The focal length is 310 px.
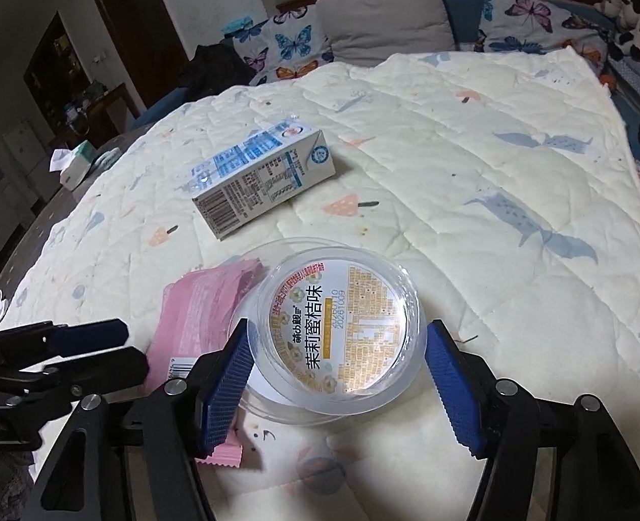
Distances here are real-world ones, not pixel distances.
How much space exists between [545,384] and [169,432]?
14.4 centimetres

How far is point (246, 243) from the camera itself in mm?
224

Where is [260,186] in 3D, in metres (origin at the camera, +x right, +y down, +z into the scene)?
(-0.044, -0.054, 0.220)

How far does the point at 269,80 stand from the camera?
1.395 meters

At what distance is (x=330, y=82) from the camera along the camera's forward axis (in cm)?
39.3

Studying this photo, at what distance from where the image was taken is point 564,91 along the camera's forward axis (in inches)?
8.56

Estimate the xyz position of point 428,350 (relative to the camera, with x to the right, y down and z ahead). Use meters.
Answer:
(0.042, 0.035, 0.113)

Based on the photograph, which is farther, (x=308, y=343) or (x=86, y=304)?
(x=86, y=304)

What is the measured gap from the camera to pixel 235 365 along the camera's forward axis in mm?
96

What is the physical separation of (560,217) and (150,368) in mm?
257

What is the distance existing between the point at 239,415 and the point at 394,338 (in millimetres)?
90

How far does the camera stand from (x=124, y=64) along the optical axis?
6.479 ft

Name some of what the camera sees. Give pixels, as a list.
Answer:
- clear plastic cup (337, 328)

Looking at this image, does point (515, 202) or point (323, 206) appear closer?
point (515, 202)

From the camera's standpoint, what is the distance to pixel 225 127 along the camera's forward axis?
40.1 centimetres

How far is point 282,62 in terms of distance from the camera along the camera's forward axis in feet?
4.406

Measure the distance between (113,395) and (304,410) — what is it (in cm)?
14.2

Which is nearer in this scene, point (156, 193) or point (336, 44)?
point (156, 193)
